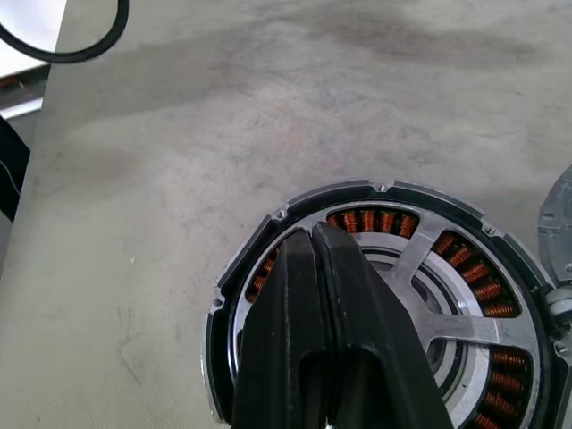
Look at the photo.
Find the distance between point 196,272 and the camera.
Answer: 5.1 inches
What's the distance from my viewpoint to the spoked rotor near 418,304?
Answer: 3.8 inches
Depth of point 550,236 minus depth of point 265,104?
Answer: -2.6 inches
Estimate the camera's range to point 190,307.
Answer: 4.8 inches
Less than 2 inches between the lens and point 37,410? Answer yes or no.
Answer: no
